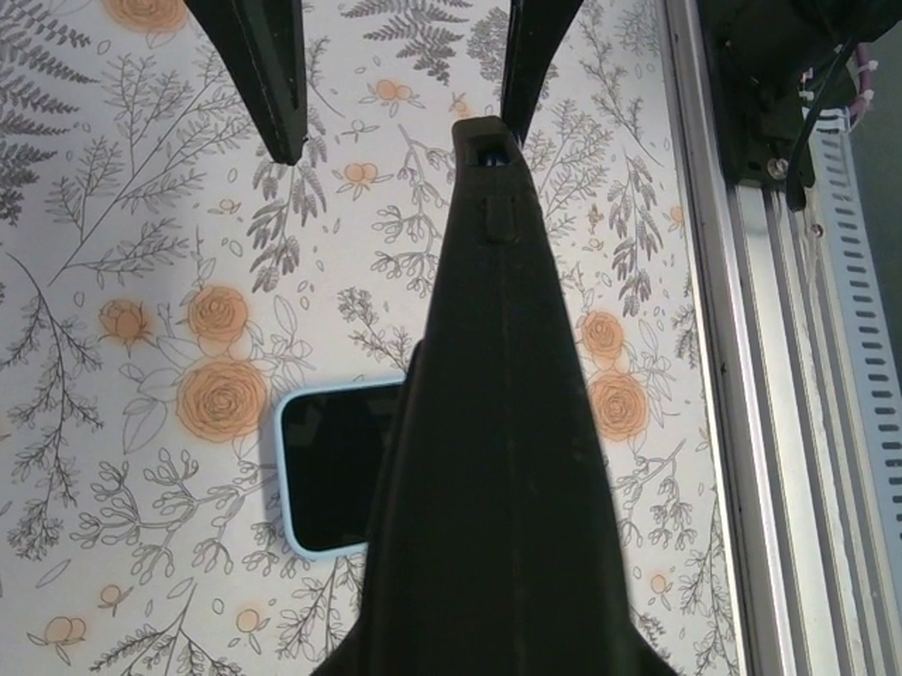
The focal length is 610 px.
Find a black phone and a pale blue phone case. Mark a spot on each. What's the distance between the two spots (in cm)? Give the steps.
Black phone: pixel (334, 418), depth: about 27.9 cm
Pale blue phone case: pixel (309, 555), depth: about 26.0 cm
Gap in the image plane: about 5.6 cm
Depth gap = 27.9 - 26.0 = 1.9 cm
Distance = sqrt(gap in the image plane^2 + depth gap^2) = sqrt(5.6^2 + 1.9^2) = 5.9 cm
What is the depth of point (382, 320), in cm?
31.0
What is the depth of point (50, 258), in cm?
27.0
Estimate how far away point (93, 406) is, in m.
0.260
